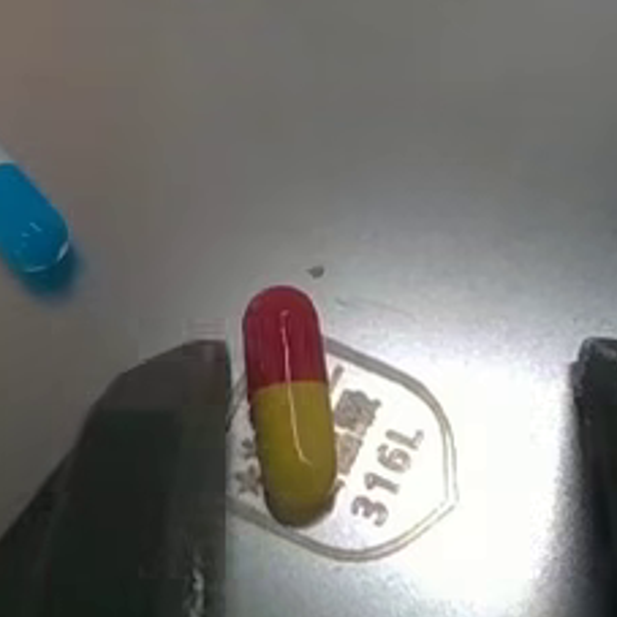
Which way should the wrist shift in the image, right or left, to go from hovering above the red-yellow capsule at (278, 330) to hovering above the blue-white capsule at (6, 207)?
Left.
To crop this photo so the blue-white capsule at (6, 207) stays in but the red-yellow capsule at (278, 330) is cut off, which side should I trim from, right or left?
Right.
